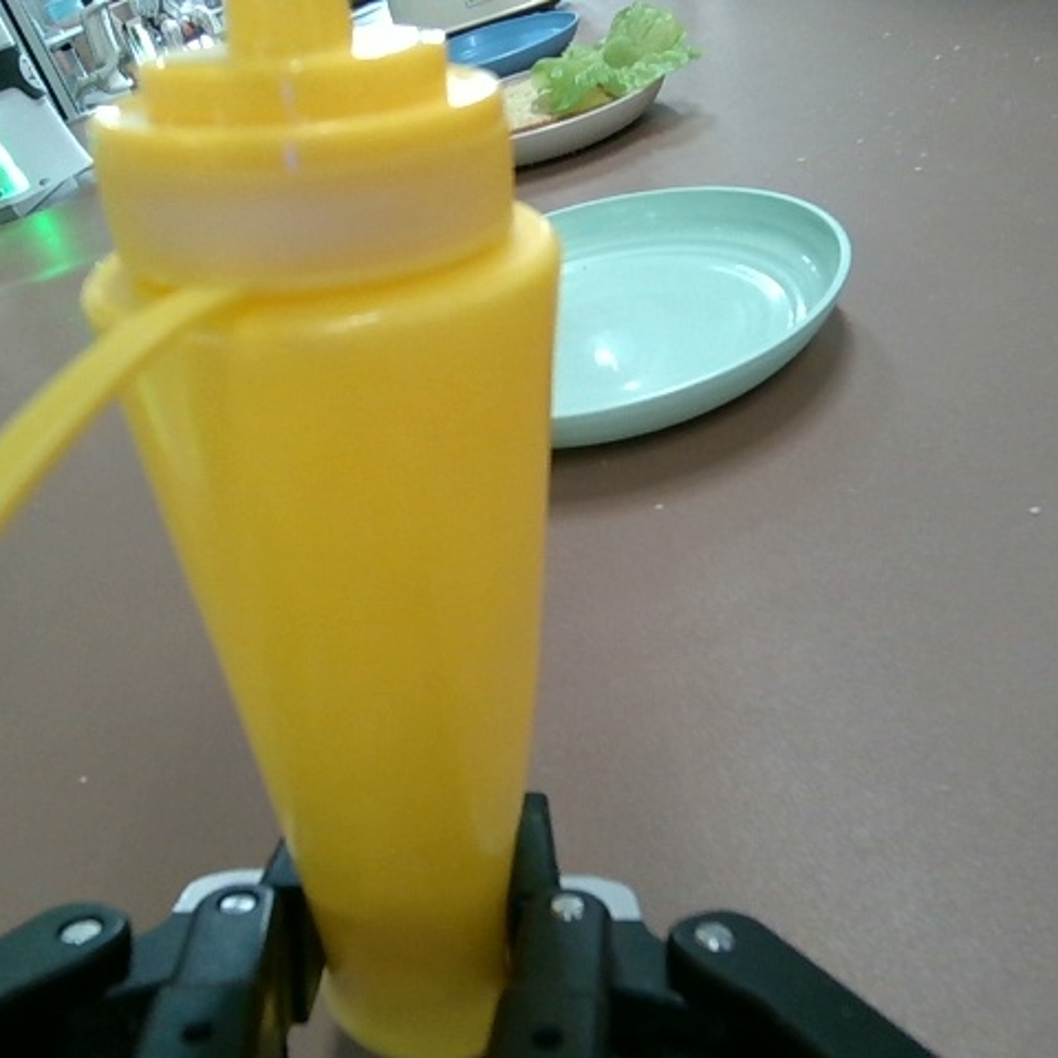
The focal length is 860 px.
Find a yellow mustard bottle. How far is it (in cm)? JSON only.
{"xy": [340, 435], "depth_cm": 6.5}
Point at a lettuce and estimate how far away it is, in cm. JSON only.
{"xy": [644, 45], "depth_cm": 60.4}
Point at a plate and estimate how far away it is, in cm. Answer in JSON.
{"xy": [693, 287], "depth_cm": 36.2}
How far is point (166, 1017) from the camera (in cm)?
8.9
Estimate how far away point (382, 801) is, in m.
0.092
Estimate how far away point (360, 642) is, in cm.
7.7
